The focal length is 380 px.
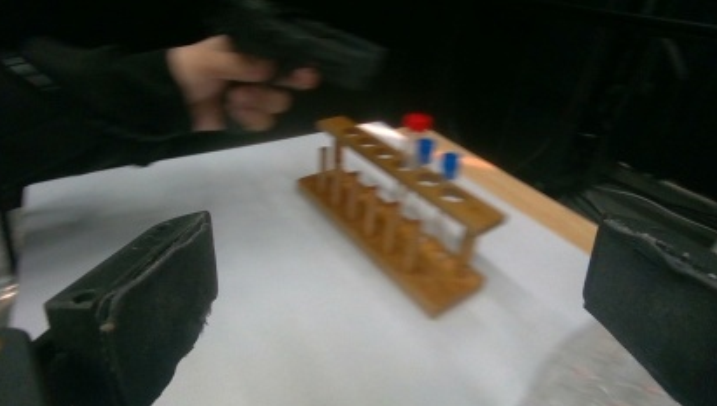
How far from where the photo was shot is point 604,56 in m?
1.289

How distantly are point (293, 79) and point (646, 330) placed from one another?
277 millimetres

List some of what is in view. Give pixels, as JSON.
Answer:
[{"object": "wooden rack", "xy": [402, 232]}]

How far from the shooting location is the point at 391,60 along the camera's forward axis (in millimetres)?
1440

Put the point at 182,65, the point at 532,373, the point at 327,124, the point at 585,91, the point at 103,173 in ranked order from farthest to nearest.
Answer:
the point at 585,91
the point at 103,173
the point at 327,124
the point at 182,65
the point at 532,373

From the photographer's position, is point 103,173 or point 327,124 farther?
point 103,173

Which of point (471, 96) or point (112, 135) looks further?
point (471, 96)

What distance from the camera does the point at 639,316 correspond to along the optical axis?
73mm

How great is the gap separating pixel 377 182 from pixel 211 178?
0.213 meters

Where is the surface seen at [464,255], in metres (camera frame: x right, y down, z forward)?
(0.092, 0.046, 0.329)

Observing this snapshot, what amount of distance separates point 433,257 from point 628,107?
1404 millimetres

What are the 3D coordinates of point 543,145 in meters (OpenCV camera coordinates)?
(0.726, -0.226, 1.481)

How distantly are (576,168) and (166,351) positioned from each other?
6.022ft

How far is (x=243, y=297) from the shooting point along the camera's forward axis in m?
0.329

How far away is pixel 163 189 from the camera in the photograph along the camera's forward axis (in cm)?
45.9

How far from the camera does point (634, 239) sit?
0.074m

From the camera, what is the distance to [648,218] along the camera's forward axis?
1.597m

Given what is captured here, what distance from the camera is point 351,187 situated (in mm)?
381
